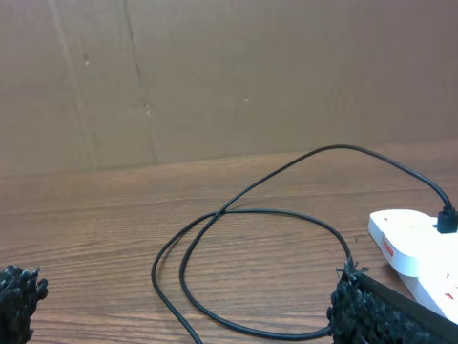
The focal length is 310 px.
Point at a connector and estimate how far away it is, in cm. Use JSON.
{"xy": [448, 219], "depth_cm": 26.4}
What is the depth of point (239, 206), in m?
0.465
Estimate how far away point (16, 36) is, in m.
0.596
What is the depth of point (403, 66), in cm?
53.1
